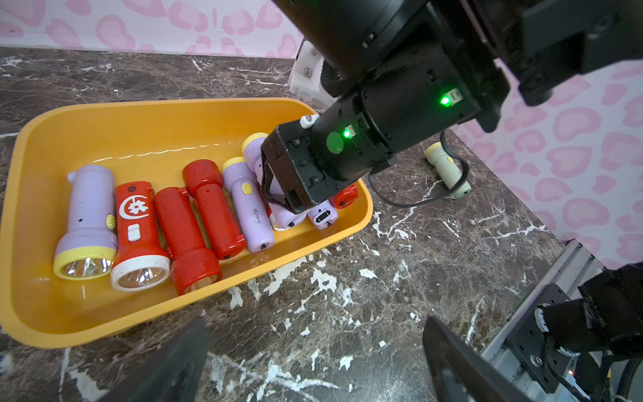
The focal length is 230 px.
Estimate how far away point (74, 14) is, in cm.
39.5
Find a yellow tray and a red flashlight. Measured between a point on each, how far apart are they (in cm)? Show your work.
Yellow tray: pixel (144, 138), depth ~ 30.8 cm
Red flashlight: pixel (202, 175), depth ~ 28.3 cm
Gap across the image ~ 10.5 cm
Depth gap = 30.8 - 28.3 = 2.5 cm
Straight-line distance = sqrt(gap across the image**2 + depth gap**2) = sqrt(10.5**2 + 2.5**2) = 10.8 cm
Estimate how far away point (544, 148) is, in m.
0.543
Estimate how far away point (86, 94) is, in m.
0.356
